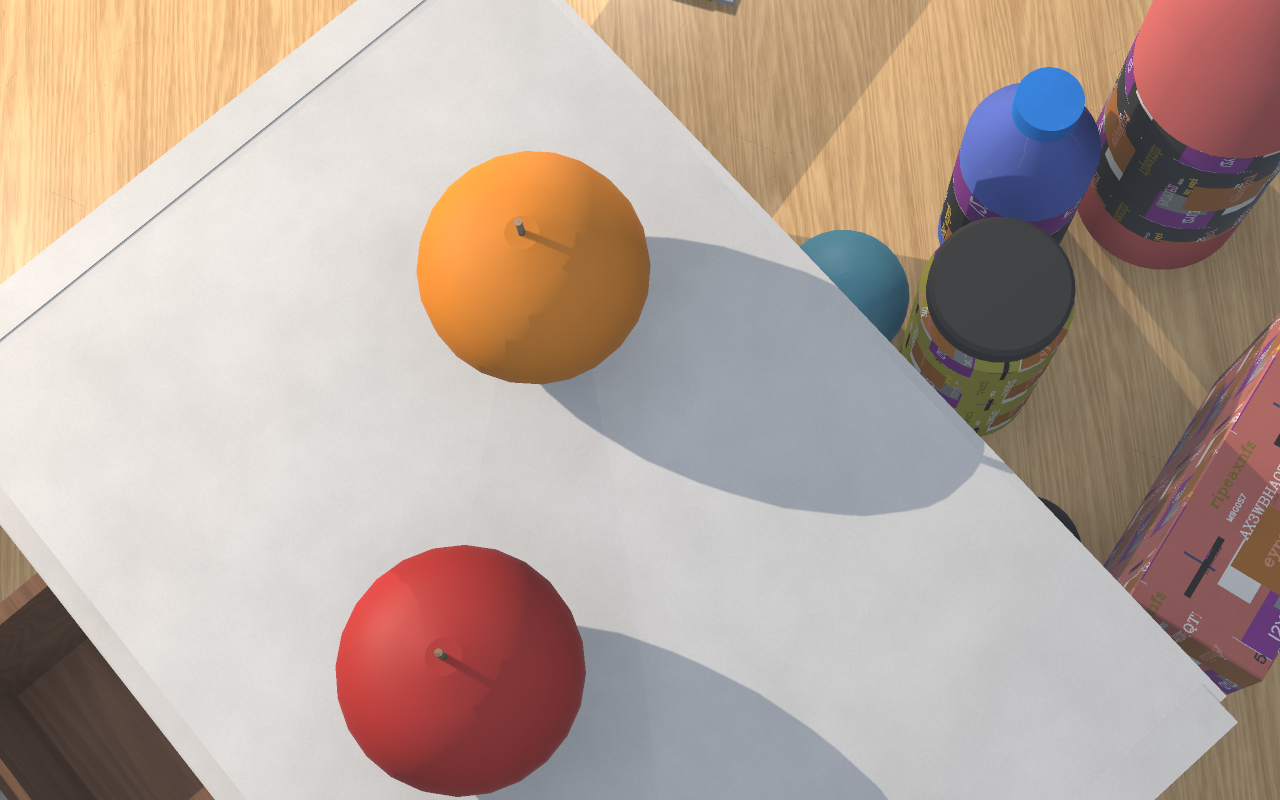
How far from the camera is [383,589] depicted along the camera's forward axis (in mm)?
591

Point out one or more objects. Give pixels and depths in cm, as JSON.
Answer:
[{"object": "jar", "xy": [990, 318], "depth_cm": 81.5}]

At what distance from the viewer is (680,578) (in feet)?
2.130

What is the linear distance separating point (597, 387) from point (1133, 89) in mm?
322

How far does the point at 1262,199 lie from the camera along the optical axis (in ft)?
3.218

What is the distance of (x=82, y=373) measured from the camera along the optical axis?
2.230ft

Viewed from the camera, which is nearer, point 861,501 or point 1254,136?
point 861,501

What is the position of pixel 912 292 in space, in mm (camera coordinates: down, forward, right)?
(-56, 978, 142)

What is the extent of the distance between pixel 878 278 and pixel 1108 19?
22.1 centimetres

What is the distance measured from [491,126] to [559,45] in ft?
0.133

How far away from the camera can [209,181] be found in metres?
0.696

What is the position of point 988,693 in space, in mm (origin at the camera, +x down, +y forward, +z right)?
(99, 634, 118)

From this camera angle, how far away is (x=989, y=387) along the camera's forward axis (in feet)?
2.802

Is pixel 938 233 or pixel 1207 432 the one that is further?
pixel 938 233

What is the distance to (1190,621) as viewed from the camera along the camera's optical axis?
0.734 metres

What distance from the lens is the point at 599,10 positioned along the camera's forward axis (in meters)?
1.028

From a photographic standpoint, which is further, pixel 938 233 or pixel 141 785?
pixel 938 233

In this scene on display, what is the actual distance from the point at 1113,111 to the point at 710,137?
0.731 ft
